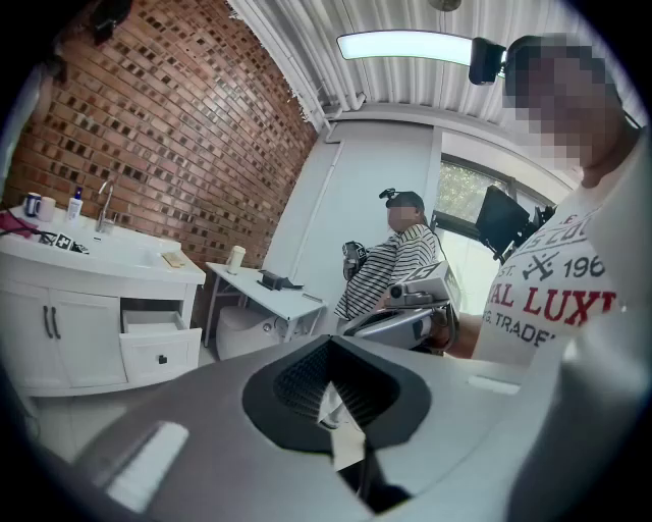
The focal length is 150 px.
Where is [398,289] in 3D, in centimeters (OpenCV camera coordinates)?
(10.7, 4.6, 21.6)

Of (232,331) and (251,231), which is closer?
(232,331)

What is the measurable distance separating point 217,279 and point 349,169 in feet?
5.23

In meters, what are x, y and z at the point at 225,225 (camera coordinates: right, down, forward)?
(-0.829, -0.265, 1.104)

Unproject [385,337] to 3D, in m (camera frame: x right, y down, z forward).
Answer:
(0.057, 0.079, 0.137)

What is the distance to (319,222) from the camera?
144.9cm

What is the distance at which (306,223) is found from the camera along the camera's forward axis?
4.926ft

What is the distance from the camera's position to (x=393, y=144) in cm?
134.7

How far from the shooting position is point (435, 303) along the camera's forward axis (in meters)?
0.16

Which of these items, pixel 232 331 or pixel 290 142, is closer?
pixel 232 331

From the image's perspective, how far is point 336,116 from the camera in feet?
4.56

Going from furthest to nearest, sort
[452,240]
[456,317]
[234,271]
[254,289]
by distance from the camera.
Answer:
1. [452,240]
2. [234,271]
3. [254,289]
4. [456,317]

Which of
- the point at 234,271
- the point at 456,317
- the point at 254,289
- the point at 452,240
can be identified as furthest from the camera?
the point at 452,240

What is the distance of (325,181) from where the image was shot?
150.9 centimetres

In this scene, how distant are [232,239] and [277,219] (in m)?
0.56

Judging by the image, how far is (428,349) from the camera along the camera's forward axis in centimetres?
16.4

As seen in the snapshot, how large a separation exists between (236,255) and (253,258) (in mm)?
540

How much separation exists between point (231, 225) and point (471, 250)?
7.210 ft

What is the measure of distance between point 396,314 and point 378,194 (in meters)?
1.36

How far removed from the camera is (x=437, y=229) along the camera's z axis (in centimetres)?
130.9

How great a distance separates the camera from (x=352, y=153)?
148.2cm

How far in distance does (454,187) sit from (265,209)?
198.7cm
